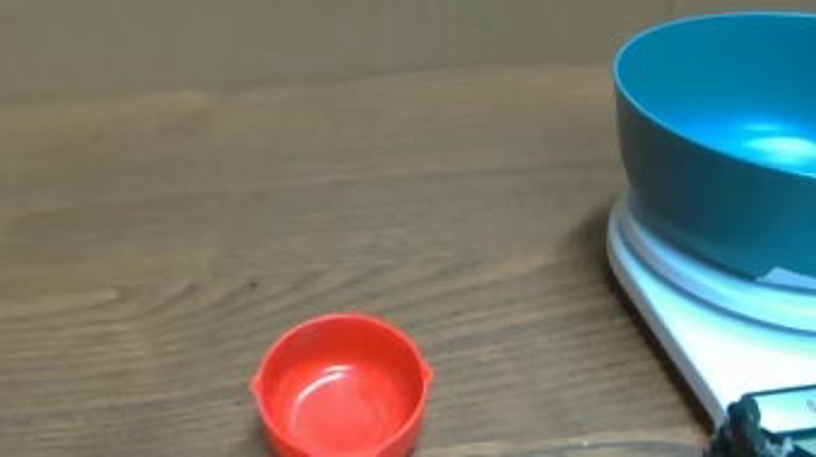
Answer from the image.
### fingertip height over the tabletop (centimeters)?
16.6 cm

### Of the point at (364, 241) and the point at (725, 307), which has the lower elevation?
the point at (364, 241)

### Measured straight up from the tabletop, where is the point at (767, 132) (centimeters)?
5.0 cm

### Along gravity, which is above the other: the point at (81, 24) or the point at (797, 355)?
the point at (81, 24)

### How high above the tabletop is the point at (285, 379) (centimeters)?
2.0 cm

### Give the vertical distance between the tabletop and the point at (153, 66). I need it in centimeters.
2.0 cm

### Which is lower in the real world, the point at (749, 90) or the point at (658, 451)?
the point at (658, 451)

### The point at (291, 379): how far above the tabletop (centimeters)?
1.8 cm

